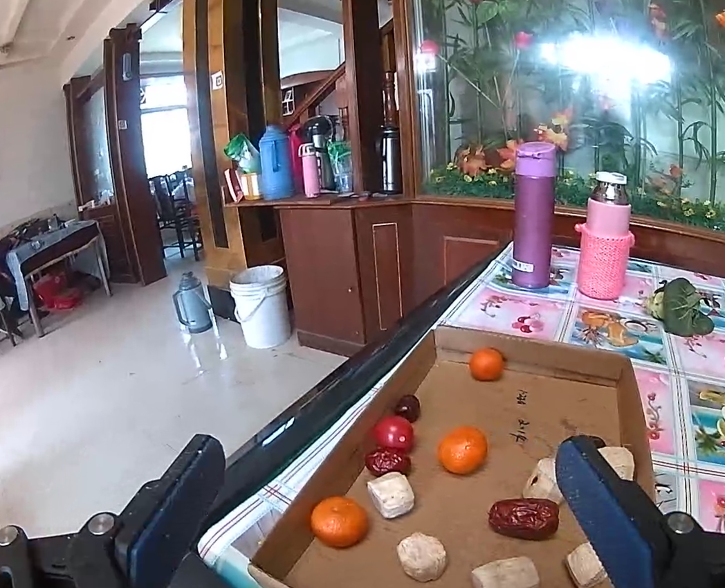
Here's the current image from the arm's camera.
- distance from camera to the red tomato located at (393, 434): 27.5 centimeters
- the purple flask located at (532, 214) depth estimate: 54.0 centimeters
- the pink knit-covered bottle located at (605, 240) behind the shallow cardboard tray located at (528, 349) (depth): 11.9 centimeters
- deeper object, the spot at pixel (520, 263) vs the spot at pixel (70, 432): the spot at pixel (70, 432)
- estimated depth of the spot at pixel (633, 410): 25.3 centimeters
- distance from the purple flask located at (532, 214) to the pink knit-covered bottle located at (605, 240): 11.6 centimeters
